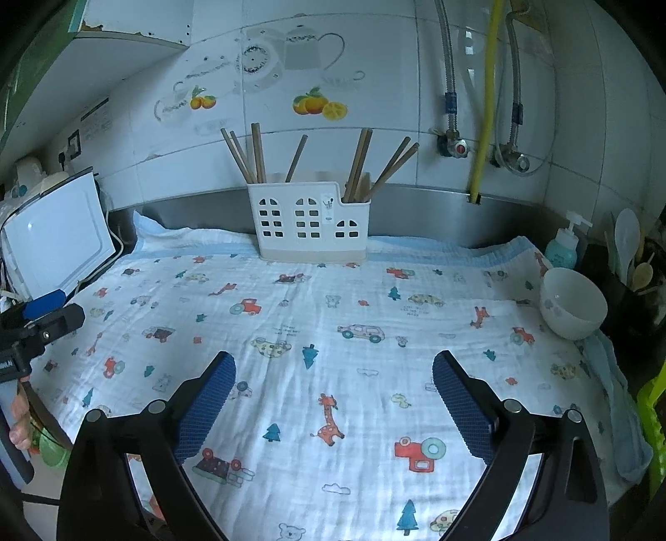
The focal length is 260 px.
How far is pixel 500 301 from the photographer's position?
331mm

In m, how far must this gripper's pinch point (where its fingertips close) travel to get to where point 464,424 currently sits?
0.075

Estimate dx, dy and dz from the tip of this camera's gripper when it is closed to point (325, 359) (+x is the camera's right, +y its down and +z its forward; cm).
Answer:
(-0.8, 4.6, 14.0)

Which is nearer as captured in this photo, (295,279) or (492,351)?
(492,351)

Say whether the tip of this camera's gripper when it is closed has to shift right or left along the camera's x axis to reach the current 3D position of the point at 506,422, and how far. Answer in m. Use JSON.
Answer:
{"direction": "right", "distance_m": 0.052}

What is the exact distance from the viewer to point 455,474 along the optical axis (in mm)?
152

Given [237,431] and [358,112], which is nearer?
[237,431]

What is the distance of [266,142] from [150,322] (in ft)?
1.253

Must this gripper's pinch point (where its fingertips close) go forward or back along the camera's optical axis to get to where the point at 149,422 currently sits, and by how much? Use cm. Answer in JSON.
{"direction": "back", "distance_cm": 7.4}

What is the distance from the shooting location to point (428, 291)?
0.363 m

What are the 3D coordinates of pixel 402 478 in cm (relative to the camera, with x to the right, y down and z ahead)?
(5.8, 15.9, 15.9)

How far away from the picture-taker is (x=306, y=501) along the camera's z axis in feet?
0.478

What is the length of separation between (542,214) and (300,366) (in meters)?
0.578

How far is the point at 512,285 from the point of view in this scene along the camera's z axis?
36.3 cm

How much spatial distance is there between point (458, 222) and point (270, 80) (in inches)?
18.12

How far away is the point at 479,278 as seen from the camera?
38.5 cm

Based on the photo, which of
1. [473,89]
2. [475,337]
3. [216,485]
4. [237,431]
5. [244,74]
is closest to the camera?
[216,485]

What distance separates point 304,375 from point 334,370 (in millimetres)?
32

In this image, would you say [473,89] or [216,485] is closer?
[216,485]

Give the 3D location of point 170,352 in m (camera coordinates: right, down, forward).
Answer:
(-0.206, 0.088, 0.272)

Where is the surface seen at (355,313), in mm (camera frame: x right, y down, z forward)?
(30, 39, 332)

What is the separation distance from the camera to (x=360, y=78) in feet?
1.144

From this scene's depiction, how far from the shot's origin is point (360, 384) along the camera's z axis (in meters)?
0.243

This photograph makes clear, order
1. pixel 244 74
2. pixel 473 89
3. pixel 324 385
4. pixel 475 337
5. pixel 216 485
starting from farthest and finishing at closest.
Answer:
pixel 244 74
pixel 473 89
pixel 475 337
pixel 324 385
pixel 216 485

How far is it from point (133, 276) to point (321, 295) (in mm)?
408

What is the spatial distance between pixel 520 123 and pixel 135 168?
0.857 metres

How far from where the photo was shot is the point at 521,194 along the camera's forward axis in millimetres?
421
